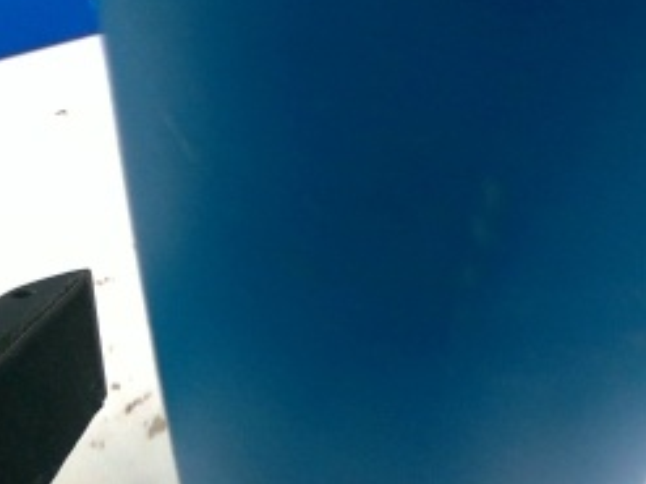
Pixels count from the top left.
[INFO] the spot at x=35, y=385 distance from lens: 7.4 cm
[INFO] the spot at x=22, y=344 distance from lens: 7.2 cm
[INFO] the spot at x=58, y=299 distance from lens: 8.2 cm
[INFO] the spot at x=171, y=459 distance from lens: 14.5 cm
[INFO] the spot at x=129, y=417 distance from lens: 15.4 cm
[INFO] the spot at x=35, y=179 distance from lens: 24.0 cm
